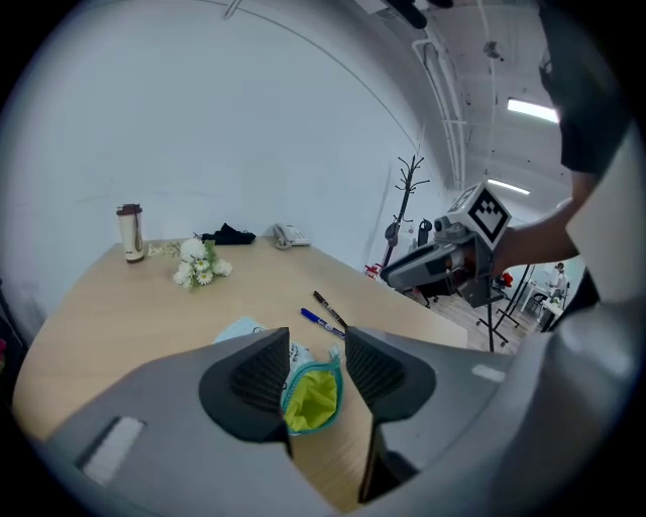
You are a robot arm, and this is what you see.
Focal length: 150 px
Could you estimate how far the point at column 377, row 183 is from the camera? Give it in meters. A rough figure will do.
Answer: 1.46 meters.
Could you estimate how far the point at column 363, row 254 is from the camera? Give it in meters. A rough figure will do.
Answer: 1.75 meters.
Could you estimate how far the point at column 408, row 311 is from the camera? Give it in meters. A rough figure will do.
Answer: 0.42 meters.
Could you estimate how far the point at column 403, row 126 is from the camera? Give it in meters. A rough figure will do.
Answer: 1.47 meters.
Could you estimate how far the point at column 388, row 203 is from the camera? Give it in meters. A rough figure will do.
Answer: 1.73 meters.
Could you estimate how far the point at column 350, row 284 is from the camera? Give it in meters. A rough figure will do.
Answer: 0.53 meters.
